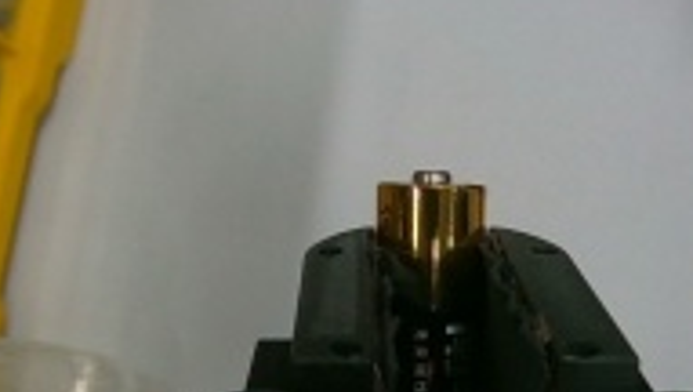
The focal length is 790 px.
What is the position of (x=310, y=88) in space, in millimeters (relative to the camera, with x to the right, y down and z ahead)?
(-15, -43, 333)

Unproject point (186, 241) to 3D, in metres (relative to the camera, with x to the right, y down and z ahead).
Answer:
(-0.065, 0.019, 0.320)

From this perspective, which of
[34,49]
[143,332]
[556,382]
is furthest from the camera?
[34,49]

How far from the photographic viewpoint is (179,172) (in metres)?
0.331

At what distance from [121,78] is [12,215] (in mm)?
75

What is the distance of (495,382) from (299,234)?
0.762 feet

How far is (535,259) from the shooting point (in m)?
0.087

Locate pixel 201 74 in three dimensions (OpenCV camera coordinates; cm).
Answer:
(-6.2, -5.1, 34.4)

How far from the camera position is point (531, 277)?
8.3 cm

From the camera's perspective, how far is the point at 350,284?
83mm

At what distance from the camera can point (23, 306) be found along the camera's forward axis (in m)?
0.324

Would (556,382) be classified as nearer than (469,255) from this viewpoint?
Yes

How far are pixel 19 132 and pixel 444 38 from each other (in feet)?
0.587

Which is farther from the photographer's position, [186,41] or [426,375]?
[186,41]

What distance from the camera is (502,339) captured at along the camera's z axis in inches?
3.22

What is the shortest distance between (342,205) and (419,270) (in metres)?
0.224

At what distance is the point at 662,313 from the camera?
0.279m

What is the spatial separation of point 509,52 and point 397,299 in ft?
0.820

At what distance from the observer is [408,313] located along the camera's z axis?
89mm

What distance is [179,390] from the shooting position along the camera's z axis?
0.300 metres

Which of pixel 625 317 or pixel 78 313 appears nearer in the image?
pixel 625 317

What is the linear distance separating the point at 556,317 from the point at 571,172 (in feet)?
0.776

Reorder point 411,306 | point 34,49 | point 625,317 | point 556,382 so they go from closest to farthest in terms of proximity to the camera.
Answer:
1. point 556,382
2. point 411,306
3. point 625,317
4. point 34,49
